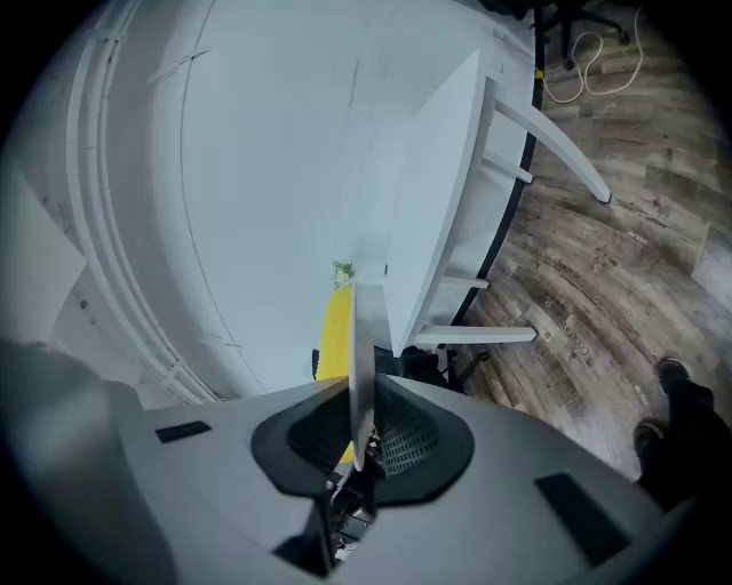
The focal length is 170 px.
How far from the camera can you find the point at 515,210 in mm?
848

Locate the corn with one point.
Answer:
(333, 330)

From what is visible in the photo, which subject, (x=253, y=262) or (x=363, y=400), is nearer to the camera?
(x=363, y=400)

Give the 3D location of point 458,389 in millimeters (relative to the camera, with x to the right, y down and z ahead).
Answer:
(675, 734, 1108)

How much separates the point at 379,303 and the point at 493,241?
0.919 m

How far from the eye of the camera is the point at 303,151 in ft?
2.434

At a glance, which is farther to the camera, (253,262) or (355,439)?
(253,262)

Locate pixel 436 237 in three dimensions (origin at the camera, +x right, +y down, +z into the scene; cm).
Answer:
(16.7, -13.2, 39.6)

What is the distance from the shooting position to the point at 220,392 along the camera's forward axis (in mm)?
2649

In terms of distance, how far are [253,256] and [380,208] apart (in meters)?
0.927

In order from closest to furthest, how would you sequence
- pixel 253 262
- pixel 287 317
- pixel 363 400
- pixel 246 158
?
pixel 363 400 → pixel 246 158 → pixel 253 262 → pixel 287 317

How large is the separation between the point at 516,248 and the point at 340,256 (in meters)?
1.128

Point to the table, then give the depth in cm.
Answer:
(440, 229), 37.6 cm

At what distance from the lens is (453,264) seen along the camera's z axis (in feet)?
3.583

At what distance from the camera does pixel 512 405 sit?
0.738 meters

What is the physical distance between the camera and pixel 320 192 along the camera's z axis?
0.873 meters

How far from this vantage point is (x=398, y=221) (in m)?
0.800

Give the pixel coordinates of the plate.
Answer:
(360, 366)

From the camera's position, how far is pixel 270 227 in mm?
982

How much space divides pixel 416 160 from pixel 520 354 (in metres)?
1.137
